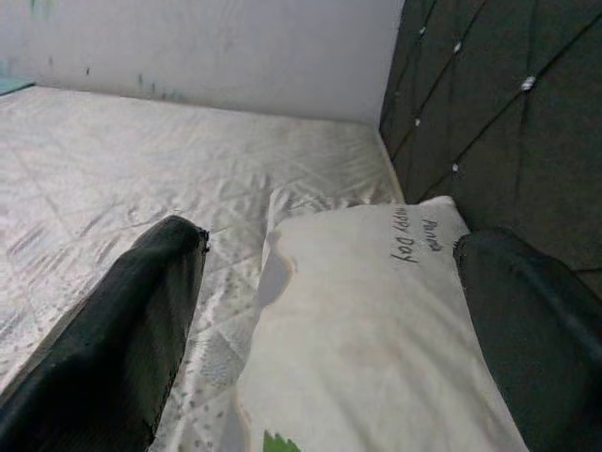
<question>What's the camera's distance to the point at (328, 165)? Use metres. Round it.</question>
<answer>1.05m.</answer>
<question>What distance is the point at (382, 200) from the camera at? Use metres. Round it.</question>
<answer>0.93m.</answer>
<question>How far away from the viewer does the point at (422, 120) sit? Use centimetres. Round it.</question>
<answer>87cm.</answer>
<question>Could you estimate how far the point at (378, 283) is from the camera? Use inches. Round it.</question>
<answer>17in.</answer>
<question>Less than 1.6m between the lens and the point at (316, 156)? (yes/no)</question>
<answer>Yes.</answer>
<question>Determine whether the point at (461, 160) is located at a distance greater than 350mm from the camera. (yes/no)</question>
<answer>Yes.</answer>
